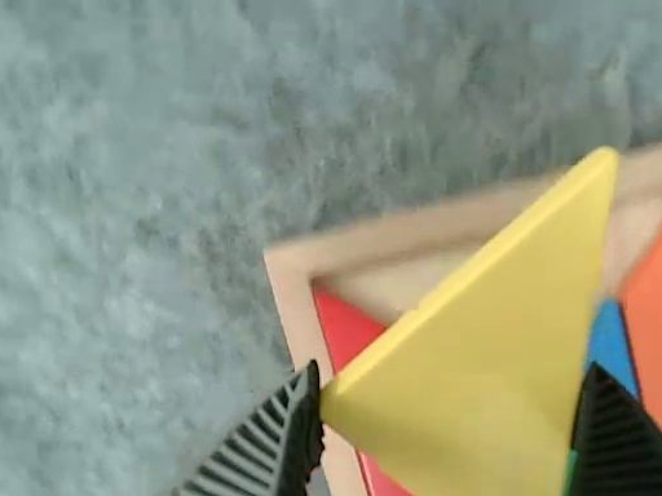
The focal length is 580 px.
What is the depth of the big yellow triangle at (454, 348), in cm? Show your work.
Real size: about 3.7 cm
Endpoints: (381, 335), (582, 371)
Apparent size = sqrt((582 - 381)^2 + (371 - 335)^2) = 204 px
Depth = focal length * real size / apparent size = 580 * 3.7 / 204 = 10.5 cm
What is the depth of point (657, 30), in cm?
15.1
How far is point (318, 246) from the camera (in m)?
0.150
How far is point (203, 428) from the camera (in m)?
0.165
